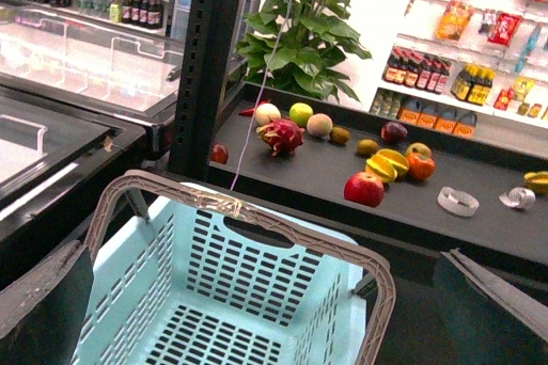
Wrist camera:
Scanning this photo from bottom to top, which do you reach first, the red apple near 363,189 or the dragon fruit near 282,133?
The red apple.
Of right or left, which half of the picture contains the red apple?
Right.
